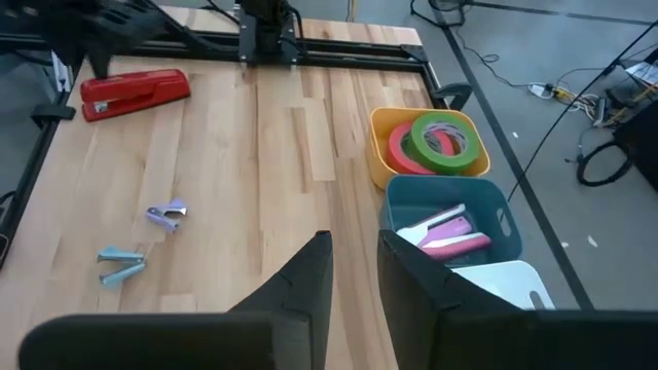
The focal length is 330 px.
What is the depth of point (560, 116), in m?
2.17
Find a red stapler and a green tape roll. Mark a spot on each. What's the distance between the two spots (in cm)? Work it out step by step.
Red stapler: pixel (121, 94), depth ~ 57.3 cm
Green tape roll: pixel (446, 164), depth ~ 55.0 cm
Difference across the image ~ 56.7 cm
Depth difference = 57.3 - 55.0 = 2.3 cm
Total distance = sqrt(difference across the image**2 + depth difference**2) = sqrt(56.7**2 + 2.3**2) = 56.7 cm
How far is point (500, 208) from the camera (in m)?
0.54
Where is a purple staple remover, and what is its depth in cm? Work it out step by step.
Location: (175, 209)
Edges: (158, 224), (174, 199)
Span in the image = sqrt((174 - 158)**2 + (224 - 199)**2) = 30 px
Actual span ~ 4.4 cm
Depth = focal length * actual span / span in the image = 330 * 4.4 / 30 = 48.4 cm
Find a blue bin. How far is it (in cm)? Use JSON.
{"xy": [422, 195], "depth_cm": 56.8}
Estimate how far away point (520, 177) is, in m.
1.86
